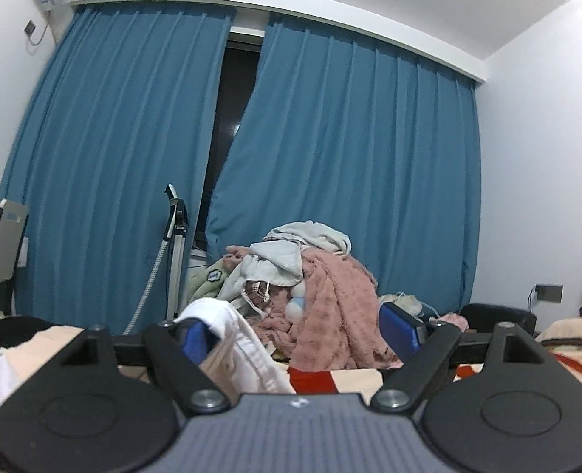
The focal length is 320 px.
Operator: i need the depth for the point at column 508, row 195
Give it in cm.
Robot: Close to 162.6 cm.
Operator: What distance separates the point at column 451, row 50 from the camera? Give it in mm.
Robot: The point at column 451, row 50 sits about 1839 mm away.
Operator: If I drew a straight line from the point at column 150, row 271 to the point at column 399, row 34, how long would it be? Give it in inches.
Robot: ~86.2 in
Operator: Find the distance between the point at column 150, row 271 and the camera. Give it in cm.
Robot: Maybe 150.9 cm.
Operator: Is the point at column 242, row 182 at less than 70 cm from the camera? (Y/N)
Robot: N
